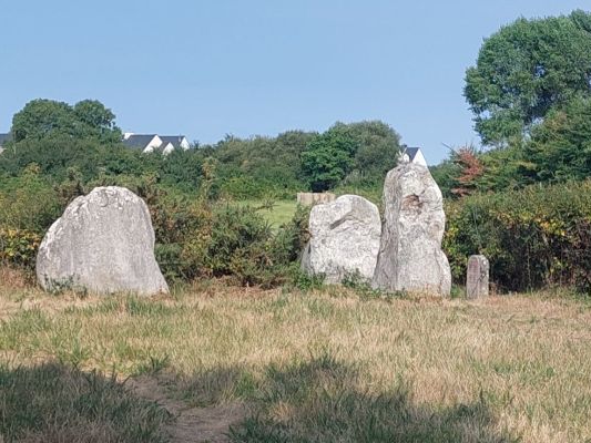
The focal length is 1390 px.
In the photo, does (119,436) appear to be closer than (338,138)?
Yes

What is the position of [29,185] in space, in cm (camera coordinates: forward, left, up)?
(2137, 407, 55)

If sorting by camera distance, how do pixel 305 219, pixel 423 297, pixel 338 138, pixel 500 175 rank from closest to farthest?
pixel 423 297, pixel 305 219, pixel 500 175, pixel 338 138

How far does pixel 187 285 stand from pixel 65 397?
9.33m

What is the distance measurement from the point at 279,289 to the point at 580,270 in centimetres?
367

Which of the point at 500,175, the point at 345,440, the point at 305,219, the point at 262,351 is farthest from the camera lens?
the point at 500,175

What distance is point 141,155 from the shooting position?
5696 cm

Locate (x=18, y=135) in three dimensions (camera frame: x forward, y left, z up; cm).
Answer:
(7854, 1557, 483)

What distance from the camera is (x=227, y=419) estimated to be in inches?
302

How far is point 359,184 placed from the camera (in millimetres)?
61203

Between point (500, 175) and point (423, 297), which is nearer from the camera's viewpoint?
point (423, 297)

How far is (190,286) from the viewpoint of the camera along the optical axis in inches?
672

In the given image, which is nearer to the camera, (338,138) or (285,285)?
(285,285)

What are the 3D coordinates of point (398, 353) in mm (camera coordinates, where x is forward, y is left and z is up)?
(9760, -727, -932)

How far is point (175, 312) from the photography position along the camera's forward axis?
503 inches

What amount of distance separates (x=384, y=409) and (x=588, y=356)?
2.78 m

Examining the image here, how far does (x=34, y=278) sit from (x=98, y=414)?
9632 millimetres

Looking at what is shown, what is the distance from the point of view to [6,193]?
68.0 feet

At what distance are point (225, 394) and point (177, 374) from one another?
2.59 feet

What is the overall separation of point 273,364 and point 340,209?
8542 millimetres

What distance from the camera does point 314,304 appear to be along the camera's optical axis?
14108 mm

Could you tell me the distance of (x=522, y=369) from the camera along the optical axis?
30.0 ft

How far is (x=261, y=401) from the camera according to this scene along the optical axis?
8006 mm
